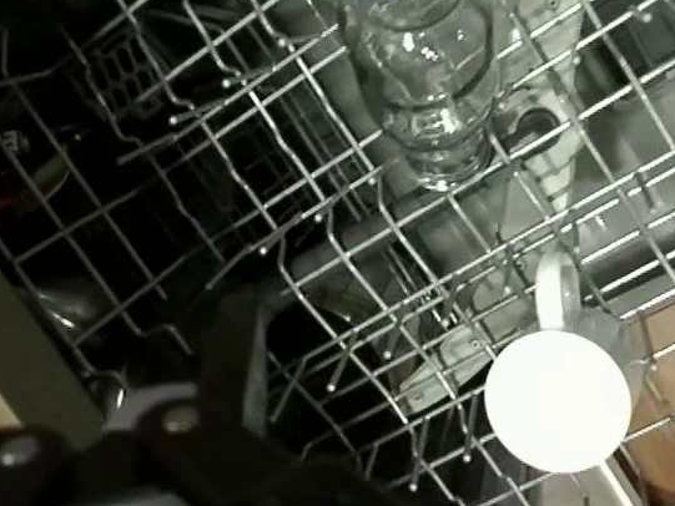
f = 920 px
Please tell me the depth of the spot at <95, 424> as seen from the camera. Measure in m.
That's 0.366 metres.

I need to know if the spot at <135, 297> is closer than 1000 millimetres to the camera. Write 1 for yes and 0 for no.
1

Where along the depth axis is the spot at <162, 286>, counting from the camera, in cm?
I'd say 62.9 centimetres.

